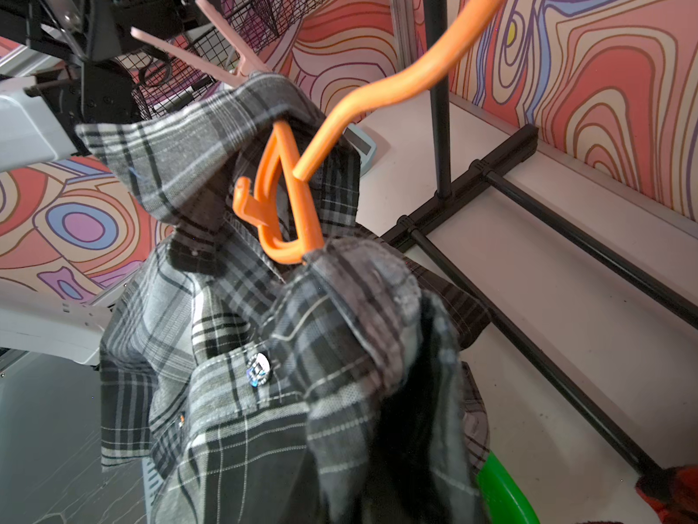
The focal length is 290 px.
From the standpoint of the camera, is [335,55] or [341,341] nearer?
[341,341]

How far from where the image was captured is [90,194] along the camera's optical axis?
1.891ft

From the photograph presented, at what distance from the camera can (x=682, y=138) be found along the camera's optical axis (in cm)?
38.6

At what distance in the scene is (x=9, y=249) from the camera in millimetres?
565

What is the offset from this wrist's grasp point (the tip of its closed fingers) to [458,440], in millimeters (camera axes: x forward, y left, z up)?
(-28, -21, 13)

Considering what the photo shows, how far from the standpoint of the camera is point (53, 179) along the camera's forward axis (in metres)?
0.533

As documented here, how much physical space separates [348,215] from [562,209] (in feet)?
1.497

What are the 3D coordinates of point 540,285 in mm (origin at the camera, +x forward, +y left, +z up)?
(419, -272, -32)

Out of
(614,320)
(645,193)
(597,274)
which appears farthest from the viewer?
(645,193)

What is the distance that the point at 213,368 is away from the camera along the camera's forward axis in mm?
124

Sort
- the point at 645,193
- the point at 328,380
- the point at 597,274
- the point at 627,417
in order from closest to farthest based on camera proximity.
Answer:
the point at 328,380 → the point at 627,417 → the point at 597,274 → the point at 645,193

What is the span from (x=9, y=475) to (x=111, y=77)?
28.33 inches

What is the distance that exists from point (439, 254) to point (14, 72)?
2.192ft

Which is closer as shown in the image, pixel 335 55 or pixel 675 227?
pixel 675 227

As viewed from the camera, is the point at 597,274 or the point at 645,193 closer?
the point at 597,274

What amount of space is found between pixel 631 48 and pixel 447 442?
1.808ft

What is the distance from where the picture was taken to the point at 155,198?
124mm

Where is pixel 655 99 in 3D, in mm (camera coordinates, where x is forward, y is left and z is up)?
(388, -403, 198)

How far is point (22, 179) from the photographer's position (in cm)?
51.1

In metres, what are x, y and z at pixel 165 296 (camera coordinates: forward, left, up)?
(0.164, 0.104, -0.018)

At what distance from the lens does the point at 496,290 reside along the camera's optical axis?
43.5cm

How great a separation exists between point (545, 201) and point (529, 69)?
22.2cm

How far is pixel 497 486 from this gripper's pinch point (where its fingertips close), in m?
0.260

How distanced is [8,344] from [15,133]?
227 millimetres

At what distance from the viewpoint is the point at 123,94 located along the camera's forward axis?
0.271 meters

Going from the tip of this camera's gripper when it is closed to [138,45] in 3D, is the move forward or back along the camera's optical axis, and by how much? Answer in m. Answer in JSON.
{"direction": "forward", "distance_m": 0.113}

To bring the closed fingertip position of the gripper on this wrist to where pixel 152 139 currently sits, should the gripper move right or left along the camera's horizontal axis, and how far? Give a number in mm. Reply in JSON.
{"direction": "left", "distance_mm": 85}
